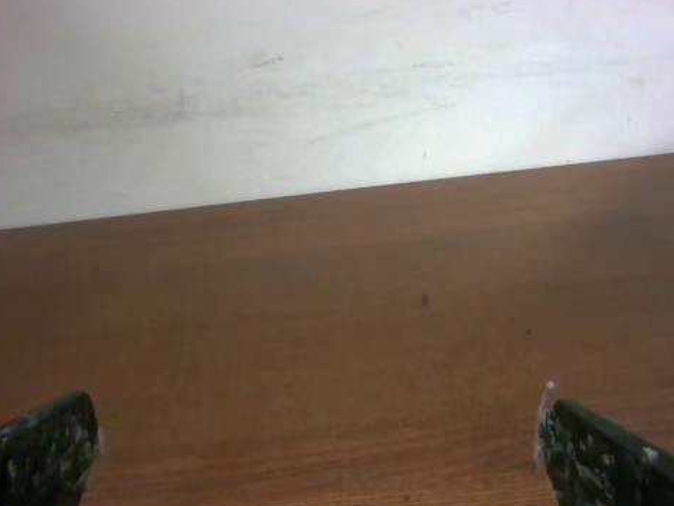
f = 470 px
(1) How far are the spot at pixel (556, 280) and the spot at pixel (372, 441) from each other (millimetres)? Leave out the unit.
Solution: 230
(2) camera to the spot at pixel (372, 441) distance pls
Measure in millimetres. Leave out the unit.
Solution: 288
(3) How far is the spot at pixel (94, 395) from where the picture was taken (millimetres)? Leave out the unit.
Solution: 344
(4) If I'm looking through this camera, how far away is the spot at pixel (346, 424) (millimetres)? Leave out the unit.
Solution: 301
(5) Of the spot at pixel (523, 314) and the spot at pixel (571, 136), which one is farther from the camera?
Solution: spot at pixel (571, 136)
